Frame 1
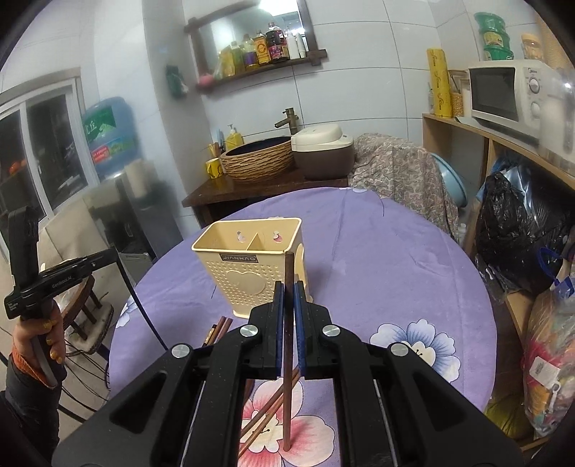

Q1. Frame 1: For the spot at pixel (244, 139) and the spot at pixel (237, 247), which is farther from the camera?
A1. the spot at pixel (244, 139)

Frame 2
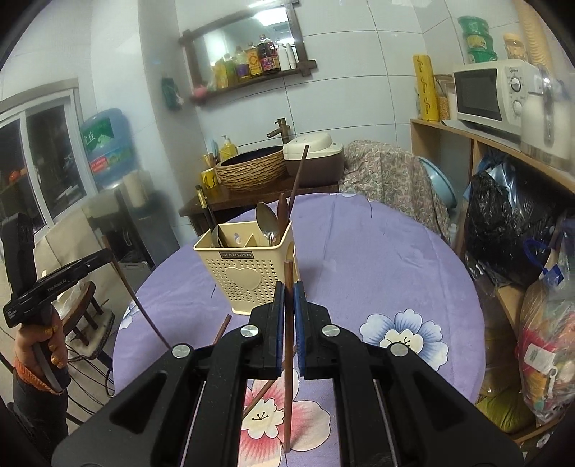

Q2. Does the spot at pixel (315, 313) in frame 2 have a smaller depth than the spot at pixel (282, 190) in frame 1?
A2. yes

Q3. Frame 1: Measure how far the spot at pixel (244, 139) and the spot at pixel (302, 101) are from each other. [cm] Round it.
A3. 42cm

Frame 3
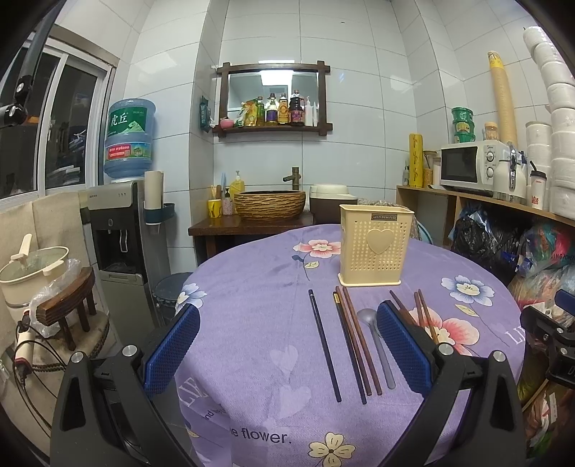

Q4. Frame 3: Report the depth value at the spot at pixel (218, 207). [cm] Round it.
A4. 125cm

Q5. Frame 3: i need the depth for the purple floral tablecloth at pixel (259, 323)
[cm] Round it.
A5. 31cm

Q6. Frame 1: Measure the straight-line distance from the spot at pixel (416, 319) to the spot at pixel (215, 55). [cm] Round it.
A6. 151cm

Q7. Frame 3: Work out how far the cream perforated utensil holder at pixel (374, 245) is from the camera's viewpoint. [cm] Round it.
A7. 39cm

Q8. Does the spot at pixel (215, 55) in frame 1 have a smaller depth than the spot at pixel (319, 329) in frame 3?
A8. no

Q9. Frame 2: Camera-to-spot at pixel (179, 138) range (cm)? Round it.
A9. 103cm

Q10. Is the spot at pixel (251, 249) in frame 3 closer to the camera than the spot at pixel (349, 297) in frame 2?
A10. no

